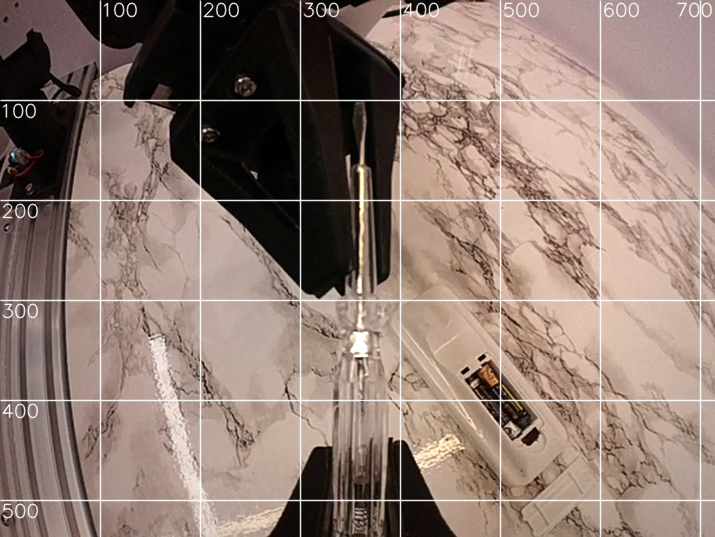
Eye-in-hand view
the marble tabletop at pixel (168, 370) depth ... 22.4 centimetres
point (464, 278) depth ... 26.3 centimetres
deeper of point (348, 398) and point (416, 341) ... point (416, 341)
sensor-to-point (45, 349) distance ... 22.5 centimetres
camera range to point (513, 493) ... 18.5 centimetres
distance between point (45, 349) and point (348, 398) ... 26.9 centimetres
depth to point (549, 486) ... 18.4 centimetres
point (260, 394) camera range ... 21.9 centimetres
